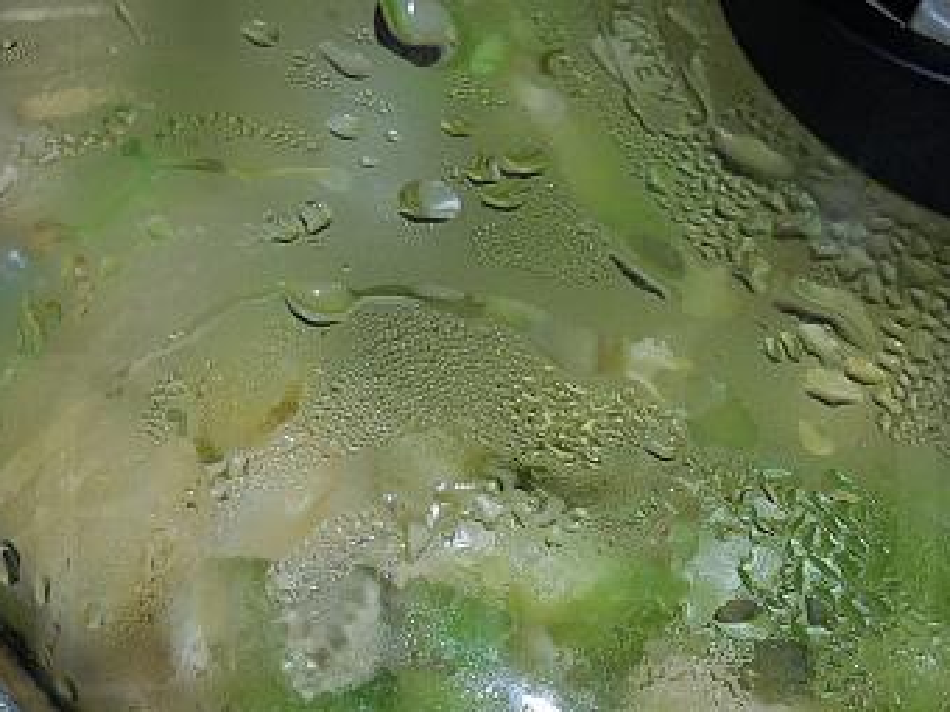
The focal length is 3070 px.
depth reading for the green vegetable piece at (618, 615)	34.1 cm.
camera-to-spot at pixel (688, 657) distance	34.2 cm.
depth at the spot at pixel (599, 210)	34.6 cm.
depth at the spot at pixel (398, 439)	34.1 cm.
